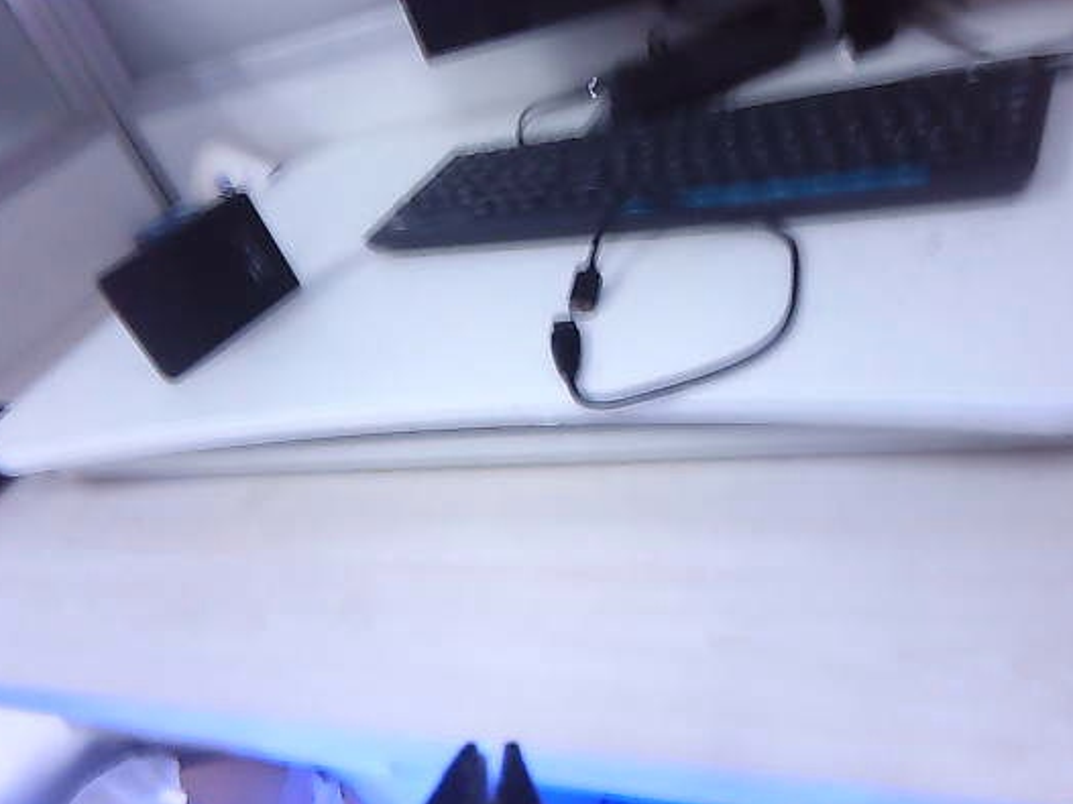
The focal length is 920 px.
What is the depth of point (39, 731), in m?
0.898
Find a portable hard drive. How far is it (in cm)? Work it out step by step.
Location: (216, 271)
Endpoints: (131, 331), (270, 235)
Size in pixels = sqrt((270 - 131)^2 + (331 - 235)^2) = 169 px
Real size ≈ 11.5 cm
Distance = focal length * real size / size in pixels = 920 * 11.5 / 169 = 62.6 cm
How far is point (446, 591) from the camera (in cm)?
46.2
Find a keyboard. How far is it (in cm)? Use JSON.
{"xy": [945, 137], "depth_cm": 49.4}
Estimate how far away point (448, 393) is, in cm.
49.7
